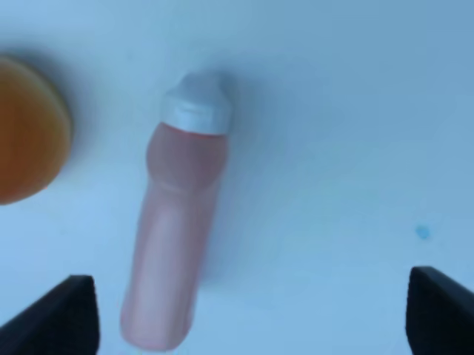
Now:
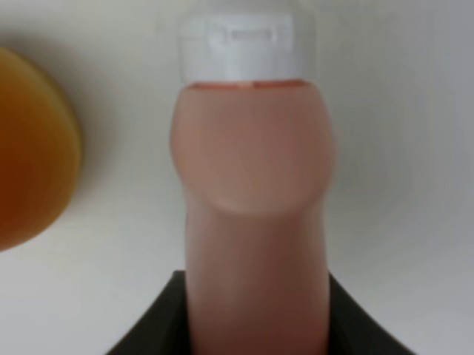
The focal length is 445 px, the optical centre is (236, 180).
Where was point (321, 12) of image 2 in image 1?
[236, 50]
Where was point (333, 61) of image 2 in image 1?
[244, 84]
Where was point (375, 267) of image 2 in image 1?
[272, 233]
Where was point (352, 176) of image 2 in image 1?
[256, 167]
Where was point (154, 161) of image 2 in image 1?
[113, 147]
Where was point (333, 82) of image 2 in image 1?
[244, 100]
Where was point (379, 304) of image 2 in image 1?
[275, 260]
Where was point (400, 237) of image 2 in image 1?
[290, 213]
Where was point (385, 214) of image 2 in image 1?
[280, 195]
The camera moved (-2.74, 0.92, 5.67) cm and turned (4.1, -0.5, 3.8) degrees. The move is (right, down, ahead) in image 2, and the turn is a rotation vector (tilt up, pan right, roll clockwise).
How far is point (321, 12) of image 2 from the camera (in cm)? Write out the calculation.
In image 1: (236, 50)
Lens distortion: small
Corrected for the turn = (236, 50) rotated by (-4.1, 0.5, -3.8) degrees = (232, 84)
Shift in x = 232 - 321 = -89 px
Pixels from centre = 232 - 236 = -4 px
Depth = (focal length · move right - pixels from centre · move ahead) / shift = (445 · (-2.74) - (-4) · 5.67) / (-89) = (-1219.3 - (-22.68)) / (-89) = -1196.62 / (-89) = 13.4 cm
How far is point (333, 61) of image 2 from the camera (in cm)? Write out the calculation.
In image 1: (244, 84)
Lens distortion: small
Corrected for the turn = (244, 84) rotated by (-4.1, 0.5, -3.8) degrees = (243, 116)
Shift in x = 243 - 333 = -90 px
Pixels from centre = 243 - 236 = 7 px
Depth = (focal length · move right - pixels from centre · move ahead) / shift = (445 · (-2.74) - 7 · 5.67) / (-90) = (-1219.3 - 39.69) / (-90) = -1258.99 / (-90) = 14.0 cm
